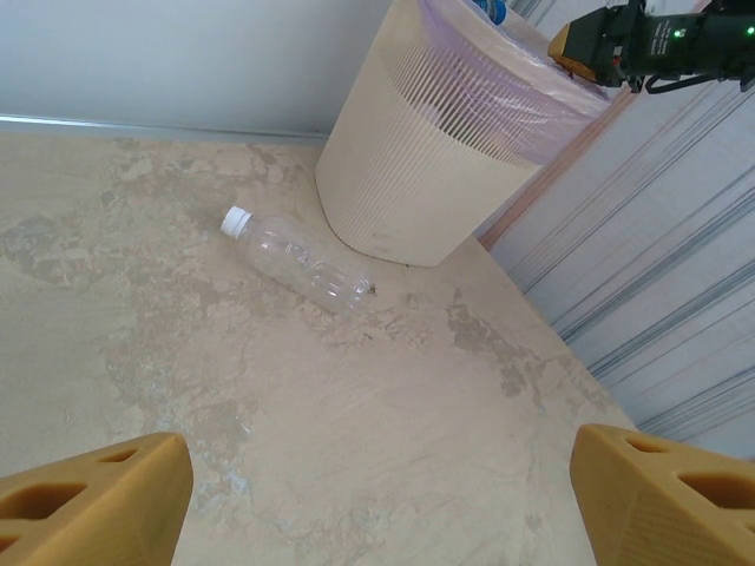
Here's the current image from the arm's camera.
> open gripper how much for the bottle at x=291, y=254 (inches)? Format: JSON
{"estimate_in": 2.5}
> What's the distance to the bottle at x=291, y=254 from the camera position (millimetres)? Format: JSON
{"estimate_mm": 469}
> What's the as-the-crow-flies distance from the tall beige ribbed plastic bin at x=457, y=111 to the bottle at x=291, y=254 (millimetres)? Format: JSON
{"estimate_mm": 219}
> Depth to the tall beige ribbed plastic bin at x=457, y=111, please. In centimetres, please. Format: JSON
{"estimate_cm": 45.8}
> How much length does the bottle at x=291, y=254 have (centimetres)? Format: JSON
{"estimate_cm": 16.6}
